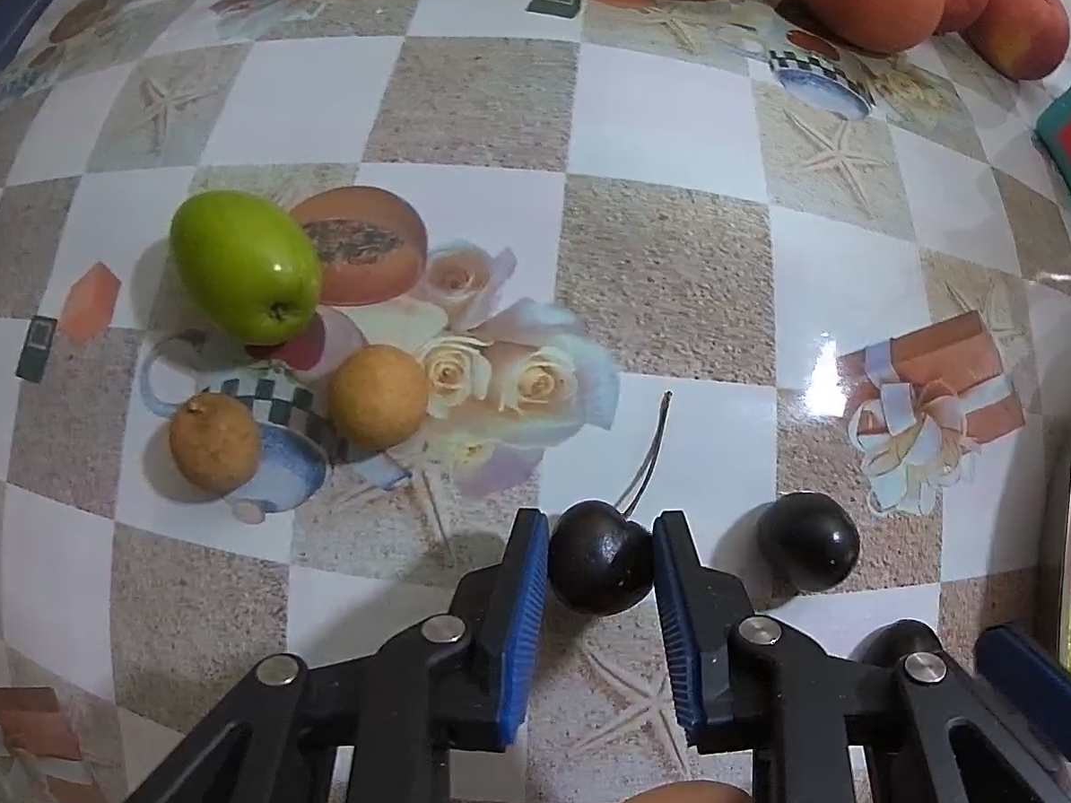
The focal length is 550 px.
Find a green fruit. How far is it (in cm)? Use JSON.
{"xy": [242, 256], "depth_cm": 11.2}
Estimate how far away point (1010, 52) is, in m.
0.22
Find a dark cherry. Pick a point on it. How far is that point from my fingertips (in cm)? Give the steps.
Where the fingertips would meet: pixel (592, 523), depth ≈ 13.1 cm
Dark cherry: pixel (601, 555), depth ≈ 11.9 cm
Forward = object depth - fingertip depth = 11.9 - 13.1 = -1.2 cm
Right of the fingertips ≈ 0.2 cm
Down from the fingertips ≈ 0.4 cm
Straight-line distance = √(forward² + right² + down²) = √((-1.2)² + 0.2² + 0.4²) = 1.3 cm
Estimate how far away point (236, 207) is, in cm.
11.5
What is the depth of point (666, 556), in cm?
10.4
